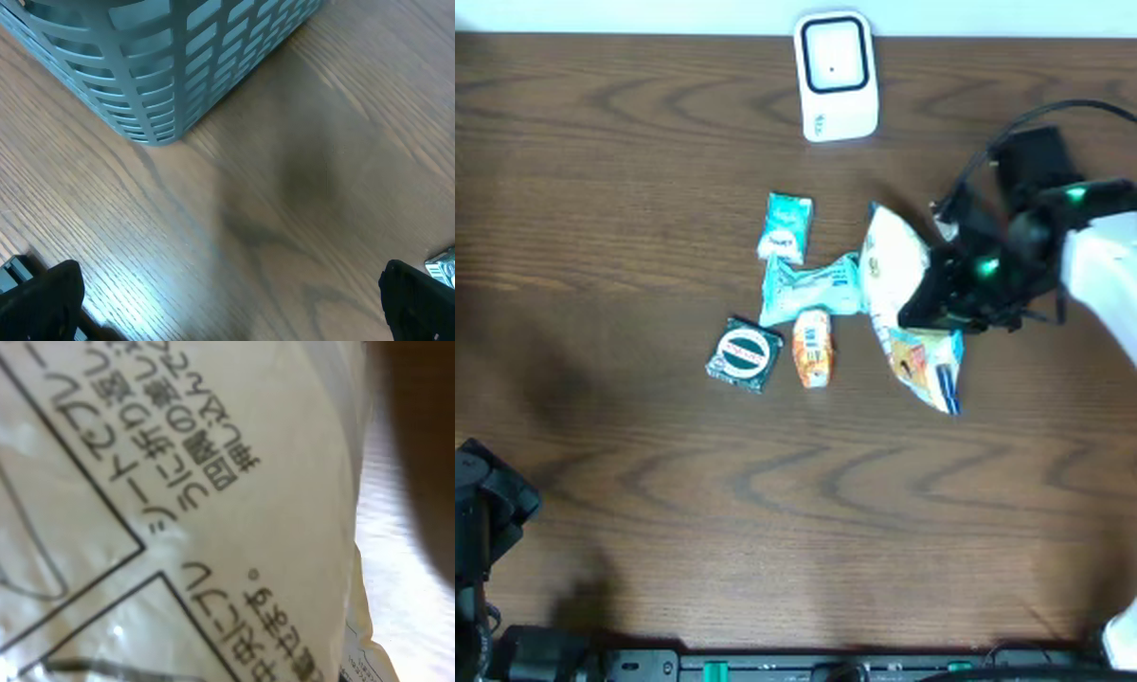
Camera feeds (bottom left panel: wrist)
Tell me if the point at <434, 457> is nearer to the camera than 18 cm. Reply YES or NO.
YES
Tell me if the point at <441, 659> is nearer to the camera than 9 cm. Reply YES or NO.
NO
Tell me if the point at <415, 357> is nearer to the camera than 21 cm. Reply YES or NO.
YES
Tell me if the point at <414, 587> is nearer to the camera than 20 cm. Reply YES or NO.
YES
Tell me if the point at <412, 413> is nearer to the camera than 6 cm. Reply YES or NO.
NO
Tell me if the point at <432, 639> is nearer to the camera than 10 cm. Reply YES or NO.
NO
